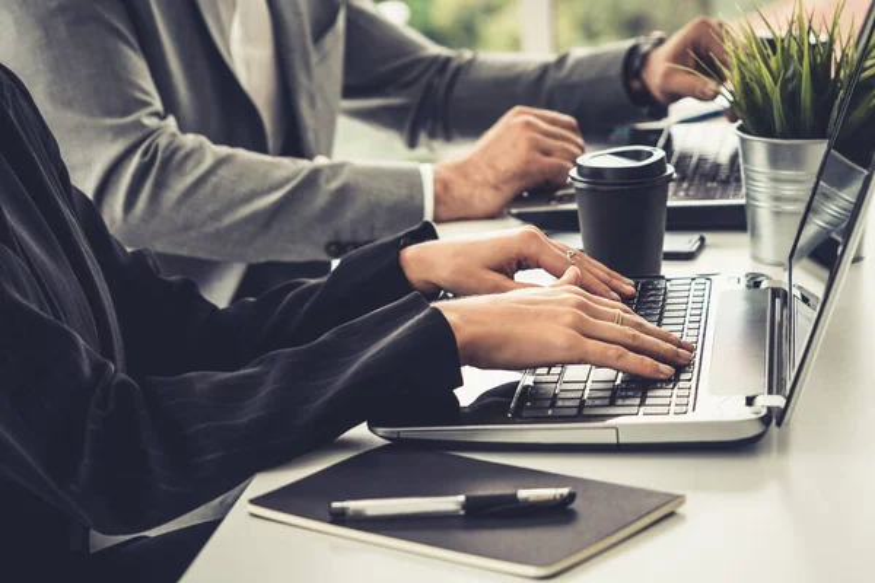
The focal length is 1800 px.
Q1. Can u tell how long the metal plant pot located at column 776, row 190 is
A) 4.0 in
B) 2.0 in
A1. A)

Q2. I'm curious how wide the black pen is.
A2. 0.4 in

Q3. Whats the length of the black notebook
A) 18.1 in
B) 9.8 in
C) 5.3 in
D) 2.9 in
A3. B)

Q4. How big is the black pen along its longest side?
A) 26.2 in
B) 12.1 in
C) 5.6 in
D) 56.6 in
A4. C)

Q5. i need the depth for the laptop located at column 691, row 181
A) 18.1 in
B) 34.6 in
C) 66.0 in
D) 126.1 in
A5. C)

Q6. I'm trying to tell which is farther from the camera, the metal plant pot located at column 776, row 190 or the black pen.
A) the metal plant pot
B) the black pen
A6. A)

